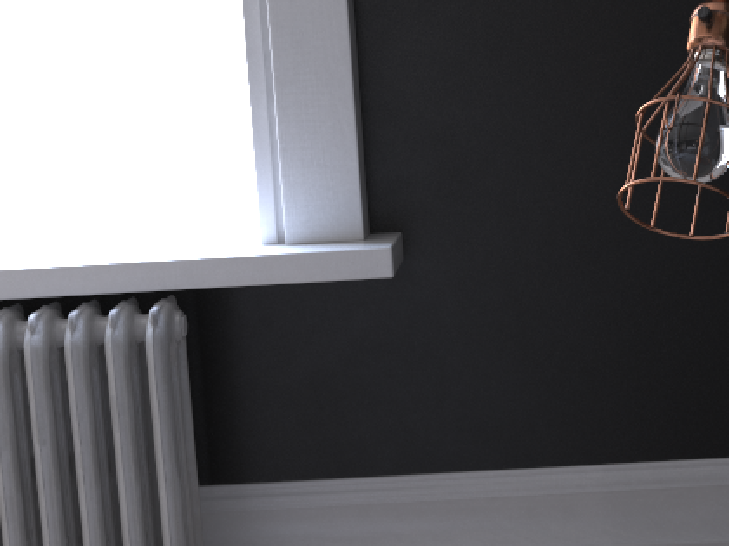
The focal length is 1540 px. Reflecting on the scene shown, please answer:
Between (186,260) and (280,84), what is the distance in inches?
17.7

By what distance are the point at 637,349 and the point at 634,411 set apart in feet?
0.50

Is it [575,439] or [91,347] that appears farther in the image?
[575,439]

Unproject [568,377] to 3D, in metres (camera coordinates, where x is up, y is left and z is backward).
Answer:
(-0.25, -0.48, -3.62)

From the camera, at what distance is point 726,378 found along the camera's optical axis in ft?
11.8

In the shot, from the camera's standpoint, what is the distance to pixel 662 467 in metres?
3.62

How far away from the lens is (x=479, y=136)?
357cm

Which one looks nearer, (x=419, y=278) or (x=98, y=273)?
(x=98, y=273)

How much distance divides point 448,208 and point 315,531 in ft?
2.75

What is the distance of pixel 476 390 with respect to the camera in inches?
144

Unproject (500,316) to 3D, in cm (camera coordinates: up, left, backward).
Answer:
(-10, -32, -362)

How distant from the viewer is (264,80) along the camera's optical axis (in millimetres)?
3489

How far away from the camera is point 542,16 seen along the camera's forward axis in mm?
3517

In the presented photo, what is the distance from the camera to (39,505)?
3.58 m

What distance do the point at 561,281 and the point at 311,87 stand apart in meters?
0.74

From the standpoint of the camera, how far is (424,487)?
3.68 metres

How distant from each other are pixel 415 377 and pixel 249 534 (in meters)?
0.55

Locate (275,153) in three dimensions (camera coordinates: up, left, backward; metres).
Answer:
(0.27, 0.20, -3.53)

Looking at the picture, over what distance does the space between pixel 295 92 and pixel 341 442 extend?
2.79 ft

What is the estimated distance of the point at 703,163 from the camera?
2.03 metres

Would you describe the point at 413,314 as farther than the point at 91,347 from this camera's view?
Yes
